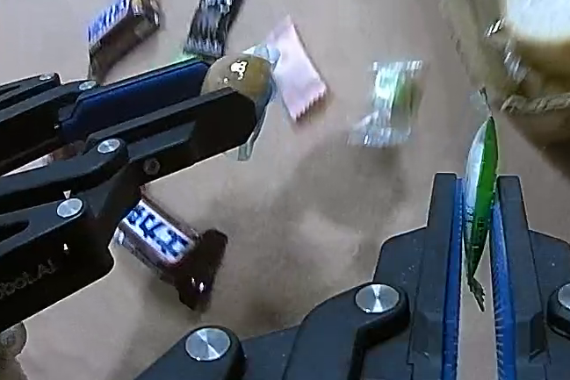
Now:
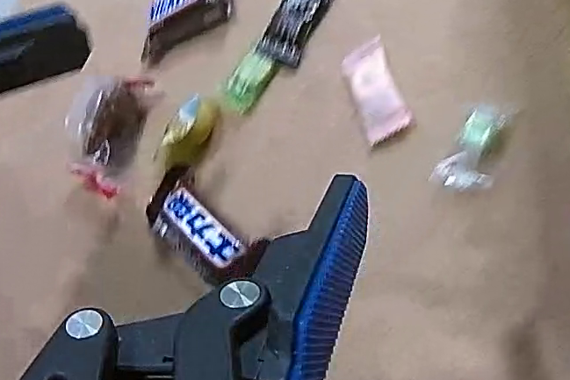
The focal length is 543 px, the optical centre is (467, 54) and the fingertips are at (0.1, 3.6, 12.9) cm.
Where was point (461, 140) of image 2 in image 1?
[373, 99]
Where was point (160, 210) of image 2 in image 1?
[119, 219]
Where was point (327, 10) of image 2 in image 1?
[242, 1]
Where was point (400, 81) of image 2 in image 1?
[313, 54]
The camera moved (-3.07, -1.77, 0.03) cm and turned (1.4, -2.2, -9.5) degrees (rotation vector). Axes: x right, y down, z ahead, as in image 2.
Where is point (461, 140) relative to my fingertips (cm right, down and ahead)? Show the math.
Match in image 1: (373, 99)
Lens distortion: small
With the camera's turn undone = (373, 99) rotated by (-1.4, 2.2, 9.5) degrees = (387, 98)
Parallax in x = 387 − 461 = -74 px
Pixels from centre = 387 − 467 = -80 px
Depth = (focal length × move right − pixels from centre × move ahead) / parallax = (543 × (-3.07) − (-80) × 0.03) / (-74) = (-1667.01 − (-2.4)) / (-74) = -1664.61 / (-74) = 22.5 cm
Right of the camera = (x − centre x) × depth / focal length = (461 − 467) × 22.5 / 543 = -0.2 cm
Down from the camera = (y − centre y) × depth / focal length = (140 − 54) × 22.5 / 543 = 3.6 cm
From the fingertips = (right, down, depth) − fingertips = (-0.2, 3.6, 22.5) − (0.1, 3.6, 12.9) = (-0.3, 0.0, 9.6) cm
Between the fingers? no
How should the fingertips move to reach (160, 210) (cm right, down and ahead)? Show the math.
Match in image 1: (119, 219)
Lens distortion: too large to triangulate
Estimated depth ≈ 24.0 cm
Right of the camera ≈ -15.9 cm
Down from the camera ≈ 8.1 cm
From the fingertips = (right, down, depth) − fingertips = (-15.9, 8.1, 24.0) − (0.1, 3.6, 12.9) = (-16.0, 4.5, 11.1) cm
Between the fingers? no
